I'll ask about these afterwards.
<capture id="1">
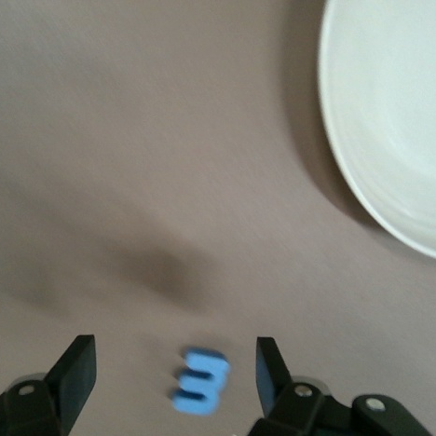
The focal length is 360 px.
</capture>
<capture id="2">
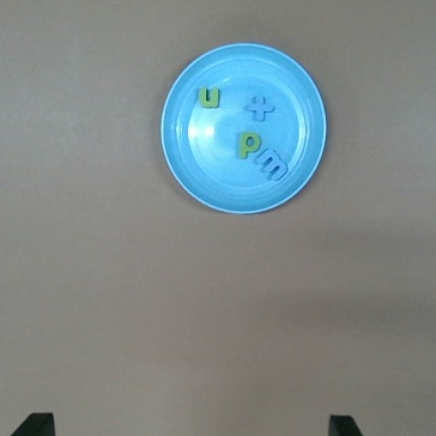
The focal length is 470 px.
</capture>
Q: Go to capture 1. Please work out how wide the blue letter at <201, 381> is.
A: ~3 centimetres
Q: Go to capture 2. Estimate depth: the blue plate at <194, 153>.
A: ~59 centimetres
